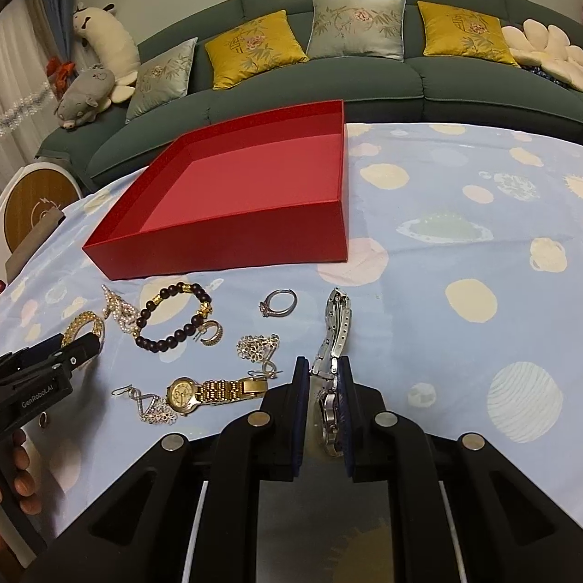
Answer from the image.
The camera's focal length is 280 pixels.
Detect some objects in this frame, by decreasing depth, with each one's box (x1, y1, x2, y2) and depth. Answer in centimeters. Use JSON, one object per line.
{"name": "red box", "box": [83, 101, 348, 280], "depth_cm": 27.1}
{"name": "dark bead bracelet", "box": [135, 282, 212, 353], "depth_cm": 17.6}
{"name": "gold wristwatch", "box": [166, 377, 268, 415], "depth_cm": 14.6}

